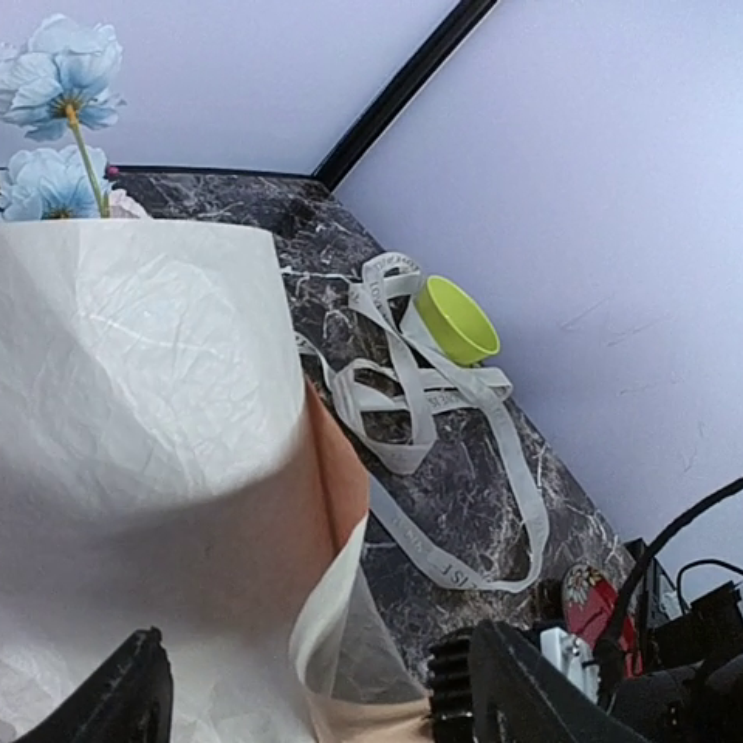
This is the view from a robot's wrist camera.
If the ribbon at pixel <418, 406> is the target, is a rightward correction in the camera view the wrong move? no
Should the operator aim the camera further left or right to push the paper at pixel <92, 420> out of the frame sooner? right
